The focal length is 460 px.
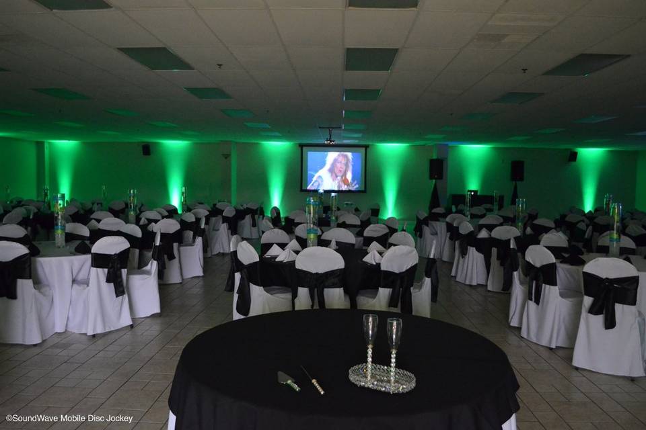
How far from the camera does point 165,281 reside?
7.13 meters

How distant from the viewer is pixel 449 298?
6.51m

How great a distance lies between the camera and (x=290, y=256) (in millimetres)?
4617

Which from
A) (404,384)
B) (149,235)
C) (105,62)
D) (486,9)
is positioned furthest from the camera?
(149,235)

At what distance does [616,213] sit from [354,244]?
3.06 metres

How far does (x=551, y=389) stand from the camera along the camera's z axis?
3.66m

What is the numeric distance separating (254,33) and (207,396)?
3.50m

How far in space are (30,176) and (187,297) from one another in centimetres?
1369

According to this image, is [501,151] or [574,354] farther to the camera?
[501,151]

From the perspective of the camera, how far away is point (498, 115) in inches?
352

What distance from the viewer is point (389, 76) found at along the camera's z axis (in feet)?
19.2

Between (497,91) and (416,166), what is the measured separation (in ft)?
33.3

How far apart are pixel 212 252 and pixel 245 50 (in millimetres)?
6068

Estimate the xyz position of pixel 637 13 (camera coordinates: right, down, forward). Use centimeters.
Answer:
(244, -157, 357)

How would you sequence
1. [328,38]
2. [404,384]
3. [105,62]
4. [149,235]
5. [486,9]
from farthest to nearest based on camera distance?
[149,235]
[105,62]
[328,38]
[486,9]
[404,384]

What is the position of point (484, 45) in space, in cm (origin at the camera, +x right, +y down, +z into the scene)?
(157, -164, 446)

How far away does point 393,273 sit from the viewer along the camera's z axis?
4.27 meters

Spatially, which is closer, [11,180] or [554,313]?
[554,313]

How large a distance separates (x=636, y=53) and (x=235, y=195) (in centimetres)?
1364

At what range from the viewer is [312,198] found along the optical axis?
16.8 ft

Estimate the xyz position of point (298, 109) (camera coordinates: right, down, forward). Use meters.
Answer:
(-0.46, -1.97, 8.62)

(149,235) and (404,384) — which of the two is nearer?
(404,384)

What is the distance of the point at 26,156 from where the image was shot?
53.7 ft
